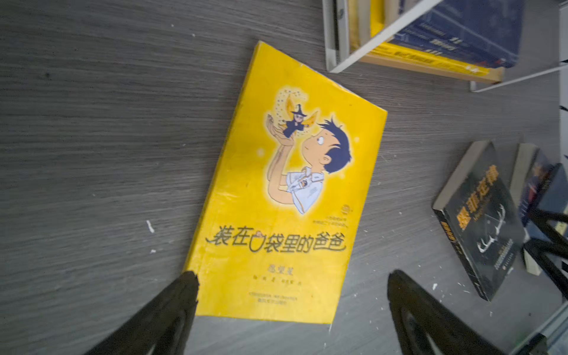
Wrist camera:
Compute the depth of the cartoon boy located at (285,184) in camera coordinates.
Answer: 0.177 m
Compute the depth of the point at (114,264) in camera coordinates.
Answer: 0.142 m
Compute the depth of the point at (435,259) in camera coordinates.
Answer: 0.293 m
